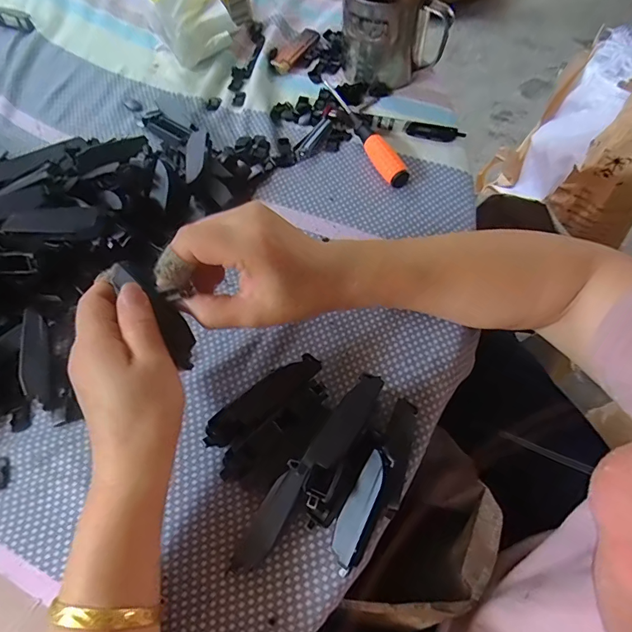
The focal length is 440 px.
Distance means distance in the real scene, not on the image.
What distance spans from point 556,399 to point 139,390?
0.43 m

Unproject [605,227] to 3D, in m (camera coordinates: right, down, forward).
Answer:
(0.584, -0.178, 0.887)

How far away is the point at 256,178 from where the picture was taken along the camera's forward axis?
1.389 feet

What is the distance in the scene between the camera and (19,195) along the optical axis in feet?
1.08

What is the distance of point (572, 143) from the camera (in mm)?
980

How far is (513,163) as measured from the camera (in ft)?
3.59

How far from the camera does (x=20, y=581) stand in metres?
0.27

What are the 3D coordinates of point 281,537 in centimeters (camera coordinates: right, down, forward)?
(-2.2, 14.0, 27.7)

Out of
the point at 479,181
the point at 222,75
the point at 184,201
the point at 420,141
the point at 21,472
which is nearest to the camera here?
the point at 21,472

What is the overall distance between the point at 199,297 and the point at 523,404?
36.8 cm

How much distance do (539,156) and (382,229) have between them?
32.38 inches

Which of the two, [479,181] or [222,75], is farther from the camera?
[479,181]

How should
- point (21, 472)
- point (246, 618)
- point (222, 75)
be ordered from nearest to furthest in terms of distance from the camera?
point (246, 618) < point (21, 472) < point (222, 75)

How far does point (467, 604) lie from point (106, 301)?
0.37 m

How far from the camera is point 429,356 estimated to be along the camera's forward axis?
33.0 centimetres

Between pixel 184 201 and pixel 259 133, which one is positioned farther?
pixel 259 133

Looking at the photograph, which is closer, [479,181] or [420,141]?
[420,141]

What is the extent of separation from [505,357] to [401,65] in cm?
33.8

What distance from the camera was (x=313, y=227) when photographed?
39.1cm

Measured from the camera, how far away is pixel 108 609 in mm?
207

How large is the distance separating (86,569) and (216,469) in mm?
100

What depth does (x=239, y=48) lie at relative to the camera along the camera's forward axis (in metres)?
0.53

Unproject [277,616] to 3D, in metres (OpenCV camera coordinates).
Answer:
(-0.022, 0.175, 0.256)
